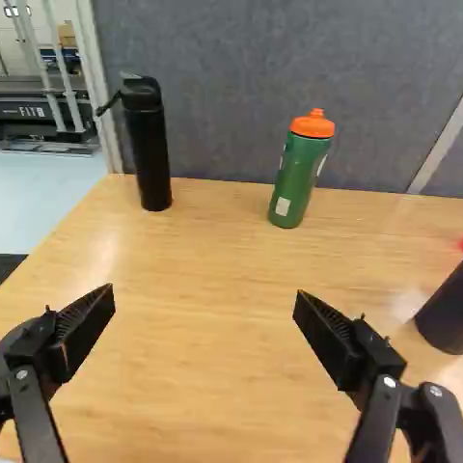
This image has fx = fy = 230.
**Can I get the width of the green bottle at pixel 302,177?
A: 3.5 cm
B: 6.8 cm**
B

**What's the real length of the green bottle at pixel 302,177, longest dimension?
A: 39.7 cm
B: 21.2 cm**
B

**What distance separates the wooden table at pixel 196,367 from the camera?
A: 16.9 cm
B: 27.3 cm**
B

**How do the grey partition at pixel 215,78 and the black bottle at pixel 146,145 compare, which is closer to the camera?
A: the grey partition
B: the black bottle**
B

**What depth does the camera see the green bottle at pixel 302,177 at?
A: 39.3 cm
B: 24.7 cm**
A

